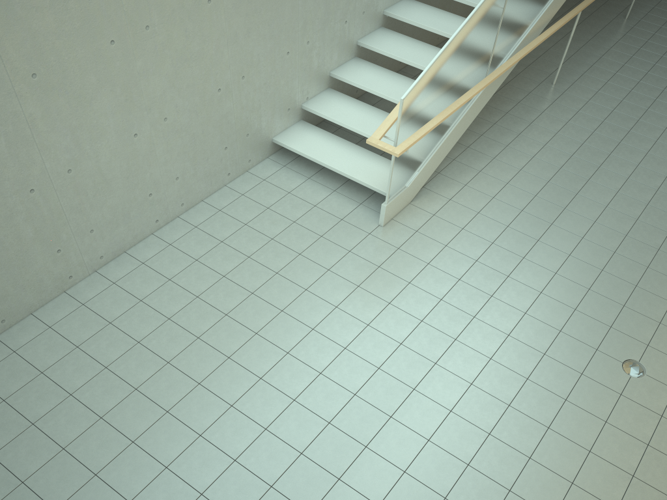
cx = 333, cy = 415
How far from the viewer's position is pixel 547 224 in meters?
5.42

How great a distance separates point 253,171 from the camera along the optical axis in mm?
5648

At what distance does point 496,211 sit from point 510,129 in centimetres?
159

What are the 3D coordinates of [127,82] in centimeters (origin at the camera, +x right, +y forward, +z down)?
(-151, 405, -244)

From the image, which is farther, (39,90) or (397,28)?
(397,28)

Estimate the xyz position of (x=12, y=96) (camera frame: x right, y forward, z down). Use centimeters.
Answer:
(-201, 346, -199)

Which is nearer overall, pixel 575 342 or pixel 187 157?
pixel 575 342

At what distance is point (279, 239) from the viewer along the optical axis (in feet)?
16.7

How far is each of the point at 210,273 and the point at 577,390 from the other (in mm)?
3169

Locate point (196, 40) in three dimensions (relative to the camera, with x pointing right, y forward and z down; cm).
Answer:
(-107, 434, -295)

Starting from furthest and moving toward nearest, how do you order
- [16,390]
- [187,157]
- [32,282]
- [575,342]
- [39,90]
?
[187,157] → [575,342] → [32,282] → [16,390] → [39,90]

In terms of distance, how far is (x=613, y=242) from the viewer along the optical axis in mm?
5319

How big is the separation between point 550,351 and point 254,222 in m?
2.91

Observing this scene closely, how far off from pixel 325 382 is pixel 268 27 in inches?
129

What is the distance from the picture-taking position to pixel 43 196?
13.1 ft

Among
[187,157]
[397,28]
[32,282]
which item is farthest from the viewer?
[397,28]

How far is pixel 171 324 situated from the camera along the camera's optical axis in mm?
4437

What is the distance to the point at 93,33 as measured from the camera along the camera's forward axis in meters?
3.67

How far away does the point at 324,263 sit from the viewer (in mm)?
4933

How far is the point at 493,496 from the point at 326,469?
3.75 feet

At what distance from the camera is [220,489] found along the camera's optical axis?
144 inches

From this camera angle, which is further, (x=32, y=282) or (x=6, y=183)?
(x=32, y=282)

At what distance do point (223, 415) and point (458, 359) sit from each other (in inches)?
74.2
